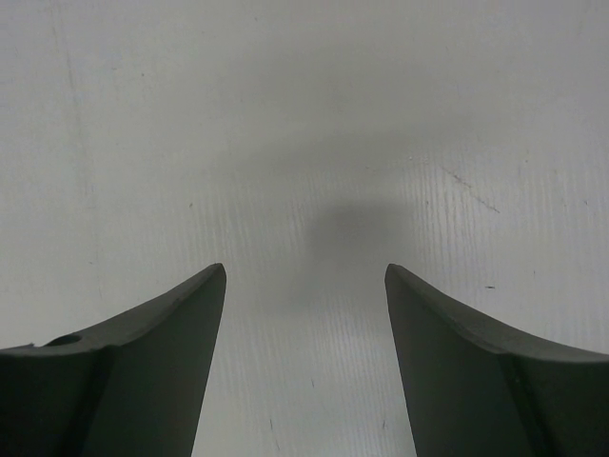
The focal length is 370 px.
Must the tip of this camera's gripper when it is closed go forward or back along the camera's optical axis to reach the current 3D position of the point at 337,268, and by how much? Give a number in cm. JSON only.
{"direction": "forward", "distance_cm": 10.5}

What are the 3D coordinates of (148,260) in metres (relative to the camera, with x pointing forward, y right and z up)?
(0.280, -0.118, -0.020)

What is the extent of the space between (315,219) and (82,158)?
18.7cm

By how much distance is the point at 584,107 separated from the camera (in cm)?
21.9

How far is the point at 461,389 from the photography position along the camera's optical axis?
3.12 inches

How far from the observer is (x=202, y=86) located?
260mm

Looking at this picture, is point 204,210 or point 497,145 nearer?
point 497,145

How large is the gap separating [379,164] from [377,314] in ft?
0.33

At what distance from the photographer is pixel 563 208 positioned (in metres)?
0.23

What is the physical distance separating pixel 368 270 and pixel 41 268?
261 mm

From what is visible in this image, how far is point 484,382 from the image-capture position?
2.70 inches

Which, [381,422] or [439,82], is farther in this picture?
[381,422]

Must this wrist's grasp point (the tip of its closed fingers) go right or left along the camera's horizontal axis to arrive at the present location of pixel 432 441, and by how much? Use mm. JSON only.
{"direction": "right", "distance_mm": 35}

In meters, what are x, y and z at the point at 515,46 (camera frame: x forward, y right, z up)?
(0.223, 0.127, 0.114)

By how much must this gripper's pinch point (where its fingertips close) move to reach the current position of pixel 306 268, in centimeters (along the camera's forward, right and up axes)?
(10.8, 0.2, -0.7)

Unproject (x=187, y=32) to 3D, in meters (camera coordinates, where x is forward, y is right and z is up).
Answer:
(0.259, -0.083, 0.141)

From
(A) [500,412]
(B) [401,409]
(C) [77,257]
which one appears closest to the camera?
(A) [500,412]

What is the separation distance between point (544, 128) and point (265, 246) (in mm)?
192

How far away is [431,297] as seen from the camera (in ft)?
0.35

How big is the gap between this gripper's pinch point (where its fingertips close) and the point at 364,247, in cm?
10.8

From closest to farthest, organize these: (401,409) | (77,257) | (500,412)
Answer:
(500,412)
(401,409)
(77,257)

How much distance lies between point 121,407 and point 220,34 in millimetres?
253

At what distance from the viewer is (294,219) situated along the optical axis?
25.6cm

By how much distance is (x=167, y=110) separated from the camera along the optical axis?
0.874 ft

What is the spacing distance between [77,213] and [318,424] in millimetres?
243

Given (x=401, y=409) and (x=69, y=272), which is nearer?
(x=401, y=409)

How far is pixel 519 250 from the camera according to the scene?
0.763 ft
